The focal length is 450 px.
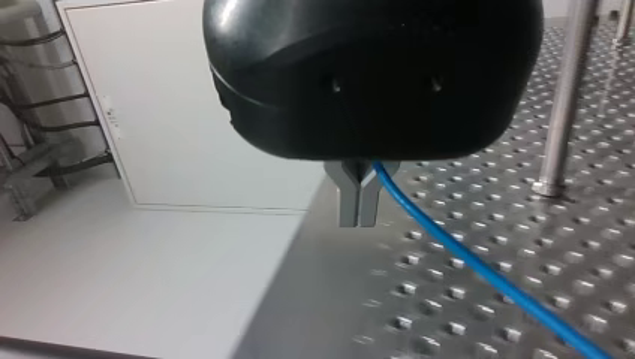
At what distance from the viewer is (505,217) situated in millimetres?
237

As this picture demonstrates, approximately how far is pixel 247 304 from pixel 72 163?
3.771ft

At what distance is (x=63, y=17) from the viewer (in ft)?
4.30

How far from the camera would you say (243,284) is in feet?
4.08

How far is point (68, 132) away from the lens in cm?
182.5

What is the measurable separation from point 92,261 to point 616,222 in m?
1.49

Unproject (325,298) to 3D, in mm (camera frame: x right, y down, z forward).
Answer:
(1, 46, 198)

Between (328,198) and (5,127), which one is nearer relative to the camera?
(328,198)

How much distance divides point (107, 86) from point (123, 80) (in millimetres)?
67

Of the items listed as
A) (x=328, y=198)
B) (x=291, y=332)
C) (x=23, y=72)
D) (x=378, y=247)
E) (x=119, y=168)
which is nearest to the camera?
(x=291, y=332)

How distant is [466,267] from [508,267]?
0.061ft

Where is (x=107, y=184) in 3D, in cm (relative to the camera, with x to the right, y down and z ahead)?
(-87.8, -3.7, 186.1)

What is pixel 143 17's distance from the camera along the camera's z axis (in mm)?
1259

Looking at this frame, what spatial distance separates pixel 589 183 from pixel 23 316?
55.68 inches

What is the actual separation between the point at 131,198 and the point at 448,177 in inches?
60.92

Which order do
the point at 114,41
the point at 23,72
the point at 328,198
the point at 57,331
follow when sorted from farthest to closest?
the point at 23,72 → the point at 114,41 → the point at 57,331 → the point at 328,198

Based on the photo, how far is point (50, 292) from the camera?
4.306ft

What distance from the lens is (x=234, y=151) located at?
1425mm

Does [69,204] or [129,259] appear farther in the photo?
[69,204]

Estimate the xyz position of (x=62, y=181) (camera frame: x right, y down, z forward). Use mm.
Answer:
(-1063, -49, 1865)

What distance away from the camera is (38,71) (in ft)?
5.58

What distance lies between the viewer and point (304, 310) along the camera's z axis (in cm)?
19.4

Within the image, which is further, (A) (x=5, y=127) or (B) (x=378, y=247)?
(A) (x=5, y=127)
